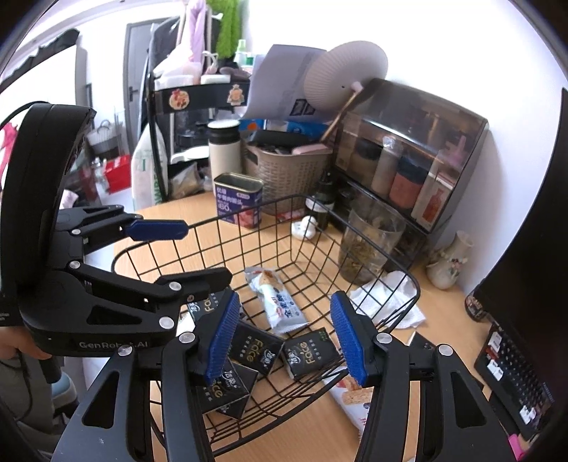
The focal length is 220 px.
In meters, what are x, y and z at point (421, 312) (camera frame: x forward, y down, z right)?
(0.307, 0.126, 0.240)

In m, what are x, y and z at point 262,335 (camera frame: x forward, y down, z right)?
(0.225, 0.106, -0.023)

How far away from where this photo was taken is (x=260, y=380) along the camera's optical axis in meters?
0.218

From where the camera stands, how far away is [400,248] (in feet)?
1.082

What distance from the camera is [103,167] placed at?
171.0cm

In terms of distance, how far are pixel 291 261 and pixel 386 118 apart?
29.7cm

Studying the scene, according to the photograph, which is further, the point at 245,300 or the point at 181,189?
the point at 181,189

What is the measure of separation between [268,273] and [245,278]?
1.79 inches

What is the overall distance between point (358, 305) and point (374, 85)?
39.7 cm

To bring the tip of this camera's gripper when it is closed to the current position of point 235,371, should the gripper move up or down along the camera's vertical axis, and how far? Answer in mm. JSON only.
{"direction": "down", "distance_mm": 96}

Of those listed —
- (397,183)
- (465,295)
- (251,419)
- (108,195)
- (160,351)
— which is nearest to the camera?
(160,351)

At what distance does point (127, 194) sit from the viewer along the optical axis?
5.772 ft

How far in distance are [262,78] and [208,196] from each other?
0.994 ft

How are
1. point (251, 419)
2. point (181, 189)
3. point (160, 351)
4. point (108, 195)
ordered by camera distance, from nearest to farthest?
point (160, 351), point (251, 419), point (181, 189), point (108, 195)

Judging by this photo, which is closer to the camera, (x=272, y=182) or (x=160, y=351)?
(x=160, y=351)

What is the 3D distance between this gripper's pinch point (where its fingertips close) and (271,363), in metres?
0.129

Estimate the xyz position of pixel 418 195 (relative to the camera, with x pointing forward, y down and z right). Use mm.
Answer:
(279, -64, 204)

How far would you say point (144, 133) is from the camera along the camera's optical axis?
40.2 centimetres

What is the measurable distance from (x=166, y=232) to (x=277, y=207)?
299mm

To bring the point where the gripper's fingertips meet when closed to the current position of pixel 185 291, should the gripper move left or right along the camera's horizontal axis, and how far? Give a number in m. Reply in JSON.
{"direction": "left", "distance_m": 0.056}

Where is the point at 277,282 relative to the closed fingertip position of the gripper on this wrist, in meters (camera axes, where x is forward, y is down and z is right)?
(0.176, 0.024, -0.008)

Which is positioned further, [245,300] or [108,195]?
[108,195]

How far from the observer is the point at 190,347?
6.8cm

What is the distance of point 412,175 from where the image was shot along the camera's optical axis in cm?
27.8

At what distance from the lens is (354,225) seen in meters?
0.284

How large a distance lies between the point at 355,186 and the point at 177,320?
1.200ft

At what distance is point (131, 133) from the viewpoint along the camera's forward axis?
2.139m
